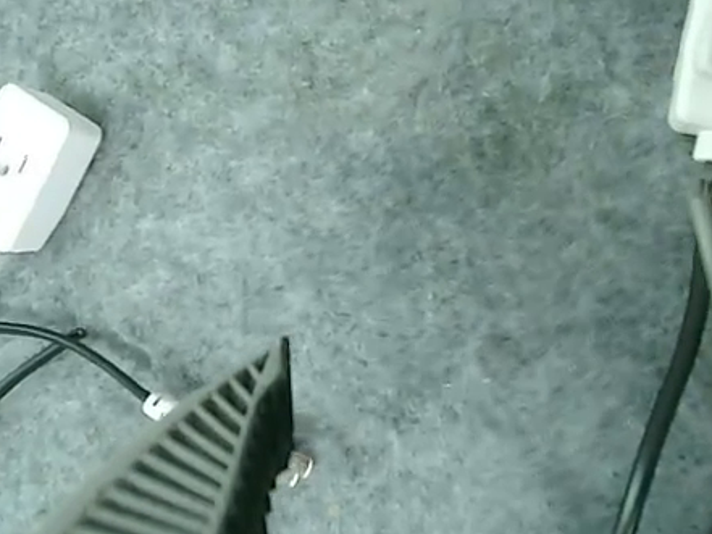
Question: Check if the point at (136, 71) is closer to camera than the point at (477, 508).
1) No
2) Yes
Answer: 1) No

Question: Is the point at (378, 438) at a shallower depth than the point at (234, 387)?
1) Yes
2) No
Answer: 2) No

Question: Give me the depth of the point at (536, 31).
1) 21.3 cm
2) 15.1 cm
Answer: 1) 21.3 cm

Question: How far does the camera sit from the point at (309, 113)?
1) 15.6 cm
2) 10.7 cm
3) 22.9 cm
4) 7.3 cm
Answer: 3) 22.9 cm

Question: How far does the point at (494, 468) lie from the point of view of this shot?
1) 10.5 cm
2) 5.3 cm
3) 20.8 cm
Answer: 3) 20.8 cm

